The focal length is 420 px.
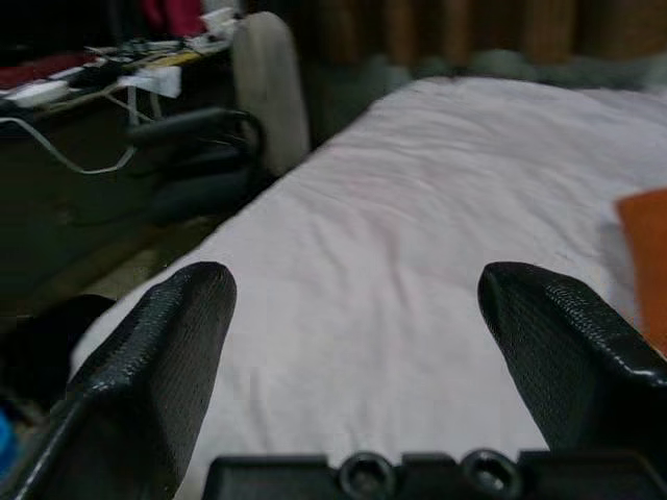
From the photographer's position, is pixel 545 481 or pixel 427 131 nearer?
pixel 545 481

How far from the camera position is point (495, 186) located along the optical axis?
2.014ft

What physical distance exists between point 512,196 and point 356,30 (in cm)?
62.6

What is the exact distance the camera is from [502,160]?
2.204 feet

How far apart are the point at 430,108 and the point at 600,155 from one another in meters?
0.349

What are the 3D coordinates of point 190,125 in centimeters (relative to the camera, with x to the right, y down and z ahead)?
(-27.9, -23.7, 81.9)

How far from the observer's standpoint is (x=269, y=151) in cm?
84.0

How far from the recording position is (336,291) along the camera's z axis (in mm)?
489

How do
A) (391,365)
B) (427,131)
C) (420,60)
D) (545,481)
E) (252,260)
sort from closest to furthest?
1. (545,481)
2. (391,365)
3. (252,260)
4. (427,131)
5. (420,60)

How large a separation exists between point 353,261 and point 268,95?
0.419 meters

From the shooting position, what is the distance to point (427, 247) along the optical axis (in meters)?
0.526

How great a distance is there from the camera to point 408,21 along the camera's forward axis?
2.931 feet

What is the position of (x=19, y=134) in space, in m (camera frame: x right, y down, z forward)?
(-0.591, -0.212, 0.792)

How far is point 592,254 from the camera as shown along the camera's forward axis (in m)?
0.474

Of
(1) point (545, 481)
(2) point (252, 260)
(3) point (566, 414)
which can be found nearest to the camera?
(1) point (545, 481)

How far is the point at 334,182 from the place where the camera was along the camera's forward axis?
2.332 ft

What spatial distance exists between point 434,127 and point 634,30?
38.2 centimetres

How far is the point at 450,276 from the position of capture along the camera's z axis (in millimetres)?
479

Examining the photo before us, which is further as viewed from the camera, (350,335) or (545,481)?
(350,335)

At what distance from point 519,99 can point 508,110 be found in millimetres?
47

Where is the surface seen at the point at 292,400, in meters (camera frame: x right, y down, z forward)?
(-0.038, 0.140, 0.385)

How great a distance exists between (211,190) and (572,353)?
93.4cm
